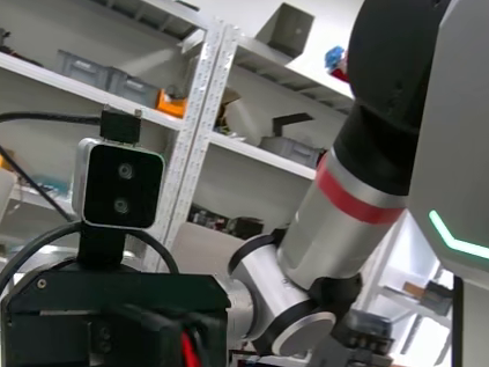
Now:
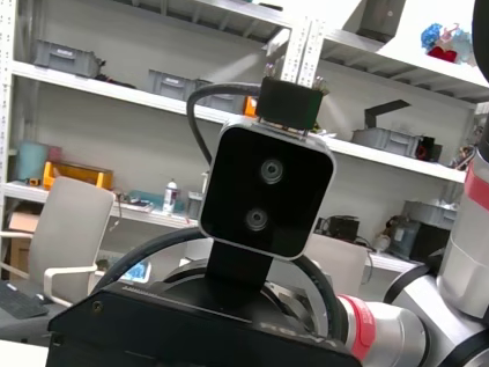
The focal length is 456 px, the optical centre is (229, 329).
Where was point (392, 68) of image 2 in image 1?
[299, 83]
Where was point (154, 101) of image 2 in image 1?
[63, 83]
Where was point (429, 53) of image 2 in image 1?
[331, 74]
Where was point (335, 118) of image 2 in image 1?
[245, 123]
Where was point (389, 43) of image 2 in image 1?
[296, 58]
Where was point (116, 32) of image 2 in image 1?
[22, 4]
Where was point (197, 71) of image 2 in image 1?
[110, 58]
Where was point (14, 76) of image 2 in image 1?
out of view
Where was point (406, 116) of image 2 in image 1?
[309, 129]
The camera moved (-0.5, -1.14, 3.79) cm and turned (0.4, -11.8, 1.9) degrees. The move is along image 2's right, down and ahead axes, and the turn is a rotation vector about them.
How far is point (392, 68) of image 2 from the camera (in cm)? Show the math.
In image 1: (299, 83)
Lens distortion: small
Corrected for the turn = (299, 83) rotated by (-0.4, 11.8, -1.9) degrees = (390, 70)
Disparity in x = 390 − 392 = -2 px, too small to triangulate
Depth by eye ≈ 253.5 cm
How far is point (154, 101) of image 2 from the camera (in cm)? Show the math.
In image 1: (63, 83)
Lens distortion: small
Corrected for the turn = (63, 83) rotated by (-0.4, 11.8, -1.9) degrees = (156, 104)
Disparity in y = 104 − 101 = 3 px, too small to triangulate
Depth by eye ≈ 232.0 cm
